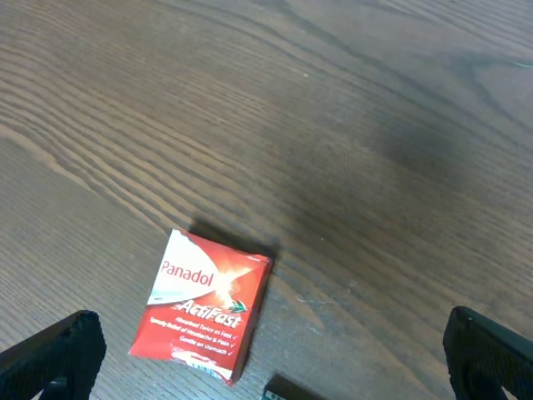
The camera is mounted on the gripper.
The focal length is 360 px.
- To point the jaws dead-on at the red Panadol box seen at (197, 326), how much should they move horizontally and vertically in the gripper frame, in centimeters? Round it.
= 4 left; 10 down
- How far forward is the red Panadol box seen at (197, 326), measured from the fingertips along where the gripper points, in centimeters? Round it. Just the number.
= 10
